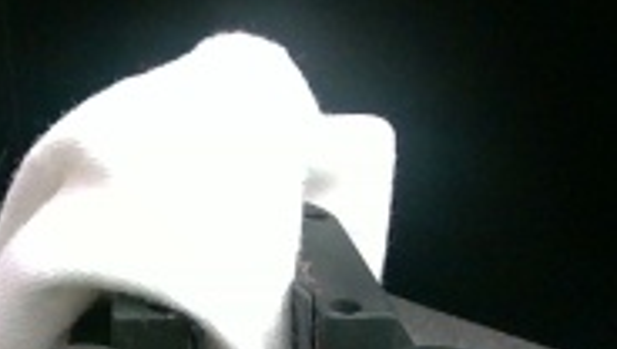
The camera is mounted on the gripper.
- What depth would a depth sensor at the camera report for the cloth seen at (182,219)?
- ~8.8 centimetres
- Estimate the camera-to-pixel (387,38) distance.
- ~102.1 centimetres
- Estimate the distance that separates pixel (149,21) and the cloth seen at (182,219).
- ~110.4 centimetres
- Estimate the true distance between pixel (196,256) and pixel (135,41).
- ~113.0 centimetres
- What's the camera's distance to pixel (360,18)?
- ~102.1 centimetres
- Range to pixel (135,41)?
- ~116.1 centimetres
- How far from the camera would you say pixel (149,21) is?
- ~113.8 centimetres
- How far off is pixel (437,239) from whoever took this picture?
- ~112.0 centimetres
